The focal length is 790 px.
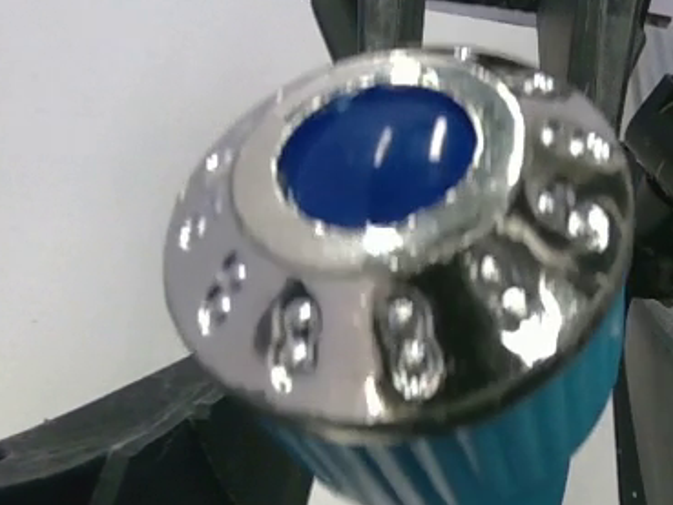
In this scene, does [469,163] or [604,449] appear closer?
[469,163]

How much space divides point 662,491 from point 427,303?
68 mm

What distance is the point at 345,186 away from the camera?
0.257ft

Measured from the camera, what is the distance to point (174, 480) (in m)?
0.091

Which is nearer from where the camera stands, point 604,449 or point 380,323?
point 380,323

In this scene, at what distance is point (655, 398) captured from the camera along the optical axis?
11.9 cm

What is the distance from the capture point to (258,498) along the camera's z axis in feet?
0.389

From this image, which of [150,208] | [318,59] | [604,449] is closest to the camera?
[604,449]

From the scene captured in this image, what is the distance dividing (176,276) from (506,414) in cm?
3.5

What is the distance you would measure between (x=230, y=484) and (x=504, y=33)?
69.3 centimetres

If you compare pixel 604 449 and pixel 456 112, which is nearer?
pixel 456 112

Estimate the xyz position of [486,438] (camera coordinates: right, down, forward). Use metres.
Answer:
(0.014, 0.017, 0.071)

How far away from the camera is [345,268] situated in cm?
7.1

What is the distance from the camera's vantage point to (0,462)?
80mm

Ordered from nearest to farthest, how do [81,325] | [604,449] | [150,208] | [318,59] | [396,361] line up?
1. [396,361]
2. [604,449]
3. [81,325]
4. [150,208]
5. [318,59]

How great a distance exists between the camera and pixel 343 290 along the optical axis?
71 millimetres

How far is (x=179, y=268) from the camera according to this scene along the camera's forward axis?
0.082 metres

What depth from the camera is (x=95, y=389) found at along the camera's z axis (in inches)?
20.38

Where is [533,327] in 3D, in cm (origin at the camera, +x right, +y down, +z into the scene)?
(1.7, 0.7, 6.9)

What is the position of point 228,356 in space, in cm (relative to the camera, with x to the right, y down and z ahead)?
(-0.9, 0.9, 7.5)

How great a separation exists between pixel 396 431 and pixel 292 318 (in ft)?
0.045

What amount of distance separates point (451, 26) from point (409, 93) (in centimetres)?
69.4
